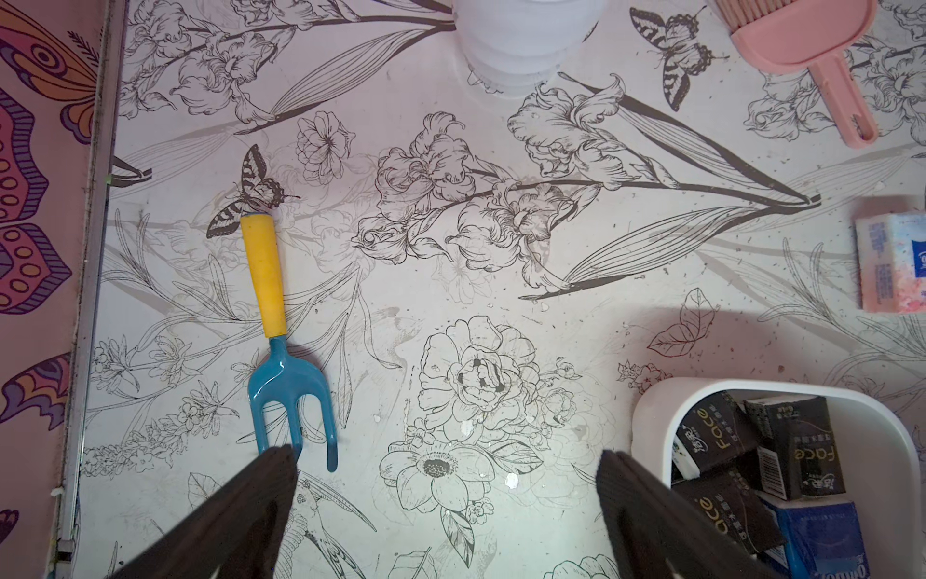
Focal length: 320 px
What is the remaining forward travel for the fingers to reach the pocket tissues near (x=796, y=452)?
That'd be 9.3 centimetres.
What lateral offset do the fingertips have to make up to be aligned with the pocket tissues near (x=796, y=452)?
Something like 24.7 centimetres right.
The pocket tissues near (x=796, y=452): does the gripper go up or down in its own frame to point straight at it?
Move down.
